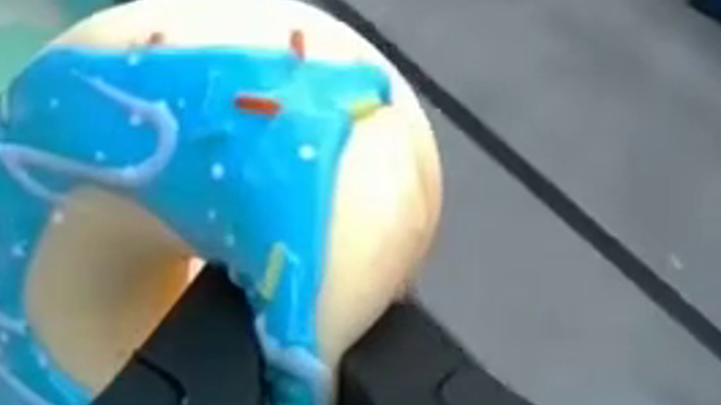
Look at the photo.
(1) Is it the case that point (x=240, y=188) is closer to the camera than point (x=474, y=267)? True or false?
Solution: true
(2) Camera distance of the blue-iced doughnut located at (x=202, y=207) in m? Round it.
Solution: 0.09m
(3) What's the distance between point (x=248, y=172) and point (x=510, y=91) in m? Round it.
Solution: 2.19m
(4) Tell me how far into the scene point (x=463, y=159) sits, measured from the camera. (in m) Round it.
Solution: 2.01m
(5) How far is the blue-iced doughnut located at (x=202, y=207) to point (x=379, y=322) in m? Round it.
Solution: 0.02m
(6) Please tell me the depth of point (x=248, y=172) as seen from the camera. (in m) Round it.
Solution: 0.09m
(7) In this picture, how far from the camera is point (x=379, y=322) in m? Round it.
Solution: 0.09m
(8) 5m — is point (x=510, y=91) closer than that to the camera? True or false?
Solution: true
